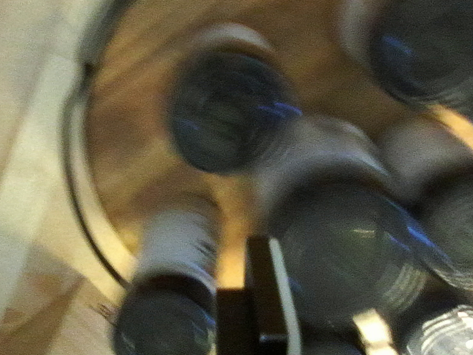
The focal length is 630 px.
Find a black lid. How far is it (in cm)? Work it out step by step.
Location: (232, 107)
Edge pixels: (183, 158), (265, 61)
Apparent span = √((265 − 183)² + (158 − 61)²) = 127 px
Real span ≈ 4.3 cm
Distance from the camera = focal length × real span ÷ apparent span = 630 × 4.3 ÷ 127 = 21.3 cm
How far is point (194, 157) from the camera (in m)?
0.221
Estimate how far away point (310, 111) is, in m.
0.322
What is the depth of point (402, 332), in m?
0.250
